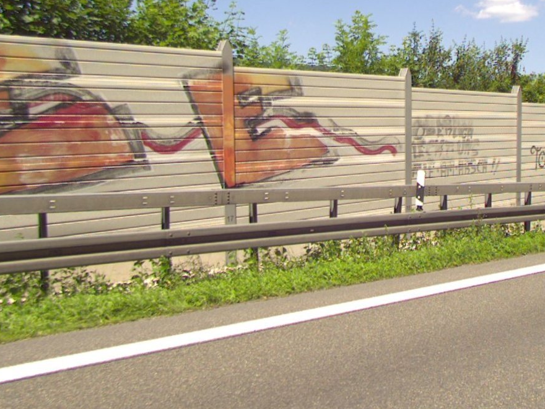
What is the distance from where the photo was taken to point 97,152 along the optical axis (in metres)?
8.38

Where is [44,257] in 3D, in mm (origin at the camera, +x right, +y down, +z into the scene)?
(-2270, 502, 6553)

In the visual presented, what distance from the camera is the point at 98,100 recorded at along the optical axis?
8.31m

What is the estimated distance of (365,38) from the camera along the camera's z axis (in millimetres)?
12691

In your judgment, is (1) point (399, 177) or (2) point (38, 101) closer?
(2) point (38, 101)

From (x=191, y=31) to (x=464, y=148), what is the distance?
6051 mm

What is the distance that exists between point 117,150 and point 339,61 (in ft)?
22.7

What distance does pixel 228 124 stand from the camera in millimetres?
9414

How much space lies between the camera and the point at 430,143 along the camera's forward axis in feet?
39.8

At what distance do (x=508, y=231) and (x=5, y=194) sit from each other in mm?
8441

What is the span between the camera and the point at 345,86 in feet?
35.1

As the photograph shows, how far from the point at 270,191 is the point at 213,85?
2.03 metres

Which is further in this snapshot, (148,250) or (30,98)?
(30,98)

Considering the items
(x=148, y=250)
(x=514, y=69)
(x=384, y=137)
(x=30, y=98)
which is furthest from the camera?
(x=514, y=69)

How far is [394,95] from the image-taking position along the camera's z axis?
11419 millimetres

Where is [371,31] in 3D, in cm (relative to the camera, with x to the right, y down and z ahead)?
(213, -355, 1276)

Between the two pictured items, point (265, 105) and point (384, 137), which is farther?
point (384, 137)

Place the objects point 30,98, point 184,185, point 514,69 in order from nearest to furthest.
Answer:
point 30,98, point 184,185, point 514,69

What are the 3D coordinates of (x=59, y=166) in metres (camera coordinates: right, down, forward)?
(-2.68, -0.48, 8.15)

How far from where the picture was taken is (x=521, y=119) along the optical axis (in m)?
13.9

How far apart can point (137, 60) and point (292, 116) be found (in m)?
2.69

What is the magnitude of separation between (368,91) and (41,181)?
5720 millimetres

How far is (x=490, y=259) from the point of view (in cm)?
951
